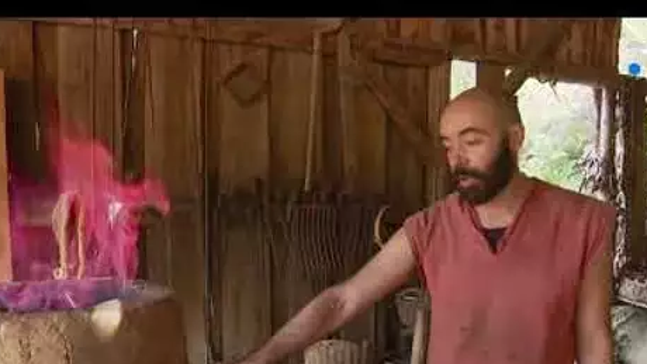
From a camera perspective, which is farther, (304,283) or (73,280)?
(304,283)

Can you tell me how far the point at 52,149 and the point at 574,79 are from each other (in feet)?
6.79

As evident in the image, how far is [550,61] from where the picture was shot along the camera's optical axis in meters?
3.04

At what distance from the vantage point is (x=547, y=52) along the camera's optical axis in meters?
3.04

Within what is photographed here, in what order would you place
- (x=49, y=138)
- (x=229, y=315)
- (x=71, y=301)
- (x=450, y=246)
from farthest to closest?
(x=229, y=315), (x=49, y=138), (x=450, y=246), (x=71, y=301)

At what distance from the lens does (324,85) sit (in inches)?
104

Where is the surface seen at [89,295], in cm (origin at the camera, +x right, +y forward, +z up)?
(-42, 135, -20)

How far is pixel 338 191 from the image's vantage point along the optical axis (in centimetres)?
265

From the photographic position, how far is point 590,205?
155 centimetres

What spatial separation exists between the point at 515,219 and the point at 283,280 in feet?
3.81

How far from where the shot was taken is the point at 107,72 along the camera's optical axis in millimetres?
2216

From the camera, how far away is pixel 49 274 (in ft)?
6.80

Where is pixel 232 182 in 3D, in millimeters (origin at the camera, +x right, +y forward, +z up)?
(-293, 2472, 0)

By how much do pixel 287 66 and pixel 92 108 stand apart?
691 millimetres

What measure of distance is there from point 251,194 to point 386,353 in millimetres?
759

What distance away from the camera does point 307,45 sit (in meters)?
2.58

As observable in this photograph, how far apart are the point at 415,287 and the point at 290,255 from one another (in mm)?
507

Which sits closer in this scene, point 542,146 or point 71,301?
point 71,301

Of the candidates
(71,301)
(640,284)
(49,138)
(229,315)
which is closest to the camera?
(71,301)

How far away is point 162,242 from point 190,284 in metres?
0.17

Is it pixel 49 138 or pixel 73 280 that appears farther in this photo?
pixel 49 138

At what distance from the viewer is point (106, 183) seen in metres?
2.22

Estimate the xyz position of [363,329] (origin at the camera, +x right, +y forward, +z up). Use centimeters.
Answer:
(14, 278, -53)
